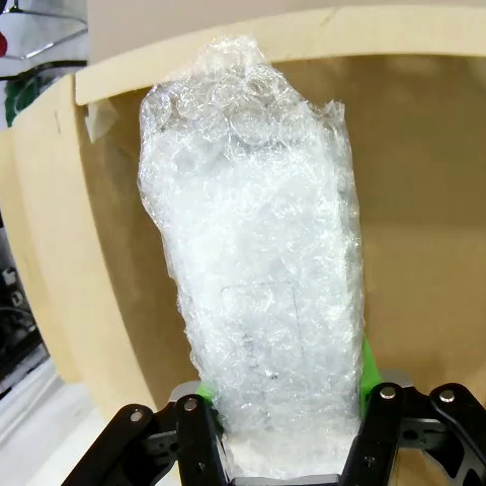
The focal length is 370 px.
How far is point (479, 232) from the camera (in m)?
0.175
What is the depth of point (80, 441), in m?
1.011
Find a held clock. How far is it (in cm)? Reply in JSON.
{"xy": [255, 263], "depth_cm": 9.4}
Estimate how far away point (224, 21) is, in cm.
16.9
